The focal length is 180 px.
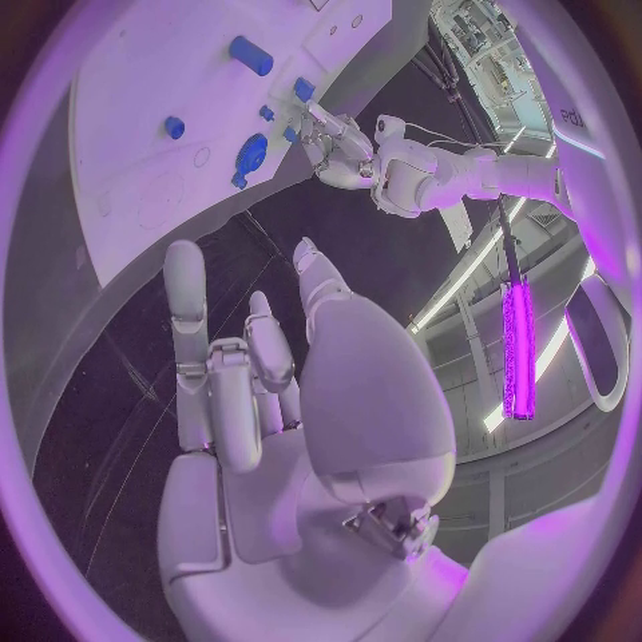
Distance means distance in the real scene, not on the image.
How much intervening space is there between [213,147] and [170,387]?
677 millimetres

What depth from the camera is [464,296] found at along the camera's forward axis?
6.760ft

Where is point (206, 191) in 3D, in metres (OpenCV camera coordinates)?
(-0.160, -0.151, 0.210)

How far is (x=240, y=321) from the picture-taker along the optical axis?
2.530 feet

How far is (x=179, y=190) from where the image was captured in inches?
6.19

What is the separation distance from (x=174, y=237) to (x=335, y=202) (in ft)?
2.903

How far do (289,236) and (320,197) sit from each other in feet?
0.803

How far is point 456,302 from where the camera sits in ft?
6.882

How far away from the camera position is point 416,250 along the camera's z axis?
101.0 centimetres

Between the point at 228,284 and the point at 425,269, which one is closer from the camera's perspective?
the point at 228,284

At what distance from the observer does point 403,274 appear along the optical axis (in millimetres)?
1062

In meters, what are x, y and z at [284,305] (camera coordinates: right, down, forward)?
(-0.161, -0.062, 0.922)

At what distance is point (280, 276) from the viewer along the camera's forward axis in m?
0.913

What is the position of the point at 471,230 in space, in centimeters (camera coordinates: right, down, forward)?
(112.3, -51.9, 94.6)

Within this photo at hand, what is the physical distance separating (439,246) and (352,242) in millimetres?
608

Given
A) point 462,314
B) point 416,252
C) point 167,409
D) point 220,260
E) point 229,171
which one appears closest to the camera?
point 229,171

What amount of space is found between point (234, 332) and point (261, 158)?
63.3 centimetres

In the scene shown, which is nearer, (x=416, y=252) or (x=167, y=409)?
(x=167, y=409)

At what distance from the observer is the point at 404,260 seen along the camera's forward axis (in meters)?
1.031

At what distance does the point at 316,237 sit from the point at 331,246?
9.6cm

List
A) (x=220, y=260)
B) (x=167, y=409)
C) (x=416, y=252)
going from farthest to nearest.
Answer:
(x=416, y=252)
(x=220, y=260)
(x=167, y=409)

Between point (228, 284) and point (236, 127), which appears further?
point (228, 284)

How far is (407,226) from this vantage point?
0.961m
